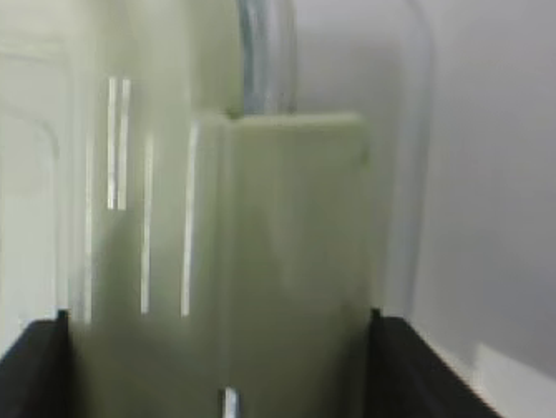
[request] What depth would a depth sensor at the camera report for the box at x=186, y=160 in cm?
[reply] about 9.1 cm
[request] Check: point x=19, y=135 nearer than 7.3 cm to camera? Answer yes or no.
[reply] no
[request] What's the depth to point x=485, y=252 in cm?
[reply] about 13.6 cm
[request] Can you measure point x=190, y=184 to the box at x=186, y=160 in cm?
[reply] about 0.3 cm
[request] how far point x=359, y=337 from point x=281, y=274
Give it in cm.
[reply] about 1.9 cm
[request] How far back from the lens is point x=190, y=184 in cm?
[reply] about 9.1 cm
